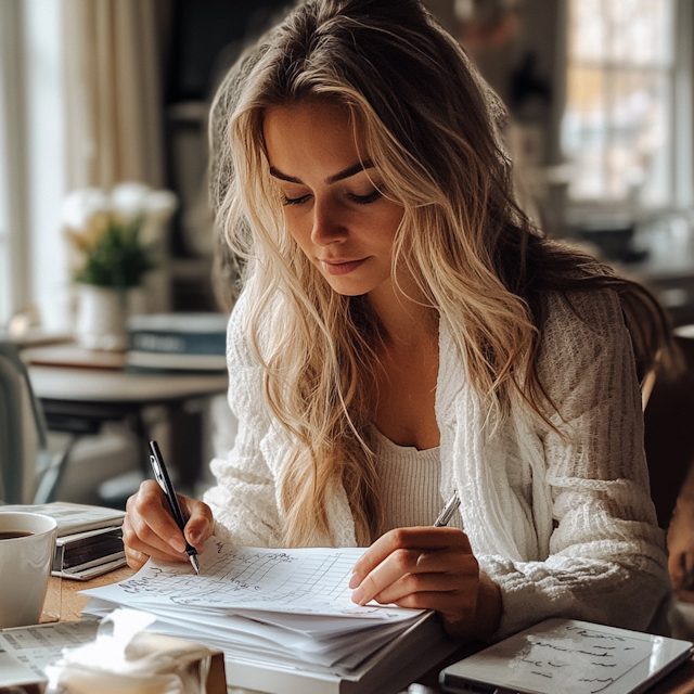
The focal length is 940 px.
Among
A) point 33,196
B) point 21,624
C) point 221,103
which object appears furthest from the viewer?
point 33,196

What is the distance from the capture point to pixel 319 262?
1115 mm

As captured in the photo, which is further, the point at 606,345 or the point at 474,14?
the point at 474,14

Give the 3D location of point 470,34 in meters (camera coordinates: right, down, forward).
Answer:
(0.60, -1.54, 4.64)

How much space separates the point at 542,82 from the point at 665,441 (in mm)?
4030

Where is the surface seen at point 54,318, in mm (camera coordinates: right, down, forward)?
(-1109, -109, 3586)

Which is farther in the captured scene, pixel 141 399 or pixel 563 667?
pixel 141 399

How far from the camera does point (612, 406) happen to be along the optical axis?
1044 mm

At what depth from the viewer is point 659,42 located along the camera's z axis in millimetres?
5734

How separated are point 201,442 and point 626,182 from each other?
3226 mm

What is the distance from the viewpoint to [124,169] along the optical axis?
3.58m

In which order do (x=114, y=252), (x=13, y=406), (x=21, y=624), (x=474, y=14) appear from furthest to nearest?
(x=474, y=14) > (x=114, y=252) > (x=13, y=406) > (x=21, y=624)

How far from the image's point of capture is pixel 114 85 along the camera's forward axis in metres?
3.54

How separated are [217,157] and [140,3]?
8.07 feet

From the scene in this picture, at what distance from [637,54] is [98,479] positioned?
4019mm

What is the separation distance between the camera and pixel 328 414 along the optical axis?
1.26 m

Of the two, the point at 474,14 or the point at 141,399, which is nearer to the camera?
the point at 141,399

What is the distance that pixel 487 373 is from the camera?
1129 mm

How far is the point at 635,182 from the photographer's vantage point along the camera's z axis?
5.58 m

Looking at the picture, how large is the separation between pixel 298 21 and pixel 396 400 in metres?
0.51

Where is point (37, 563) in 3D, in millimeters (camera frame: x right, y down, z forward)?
(-248, 174, 758)

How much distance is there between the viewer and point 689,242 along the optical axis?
564 cm

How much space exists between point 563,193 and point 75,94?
8.80ft
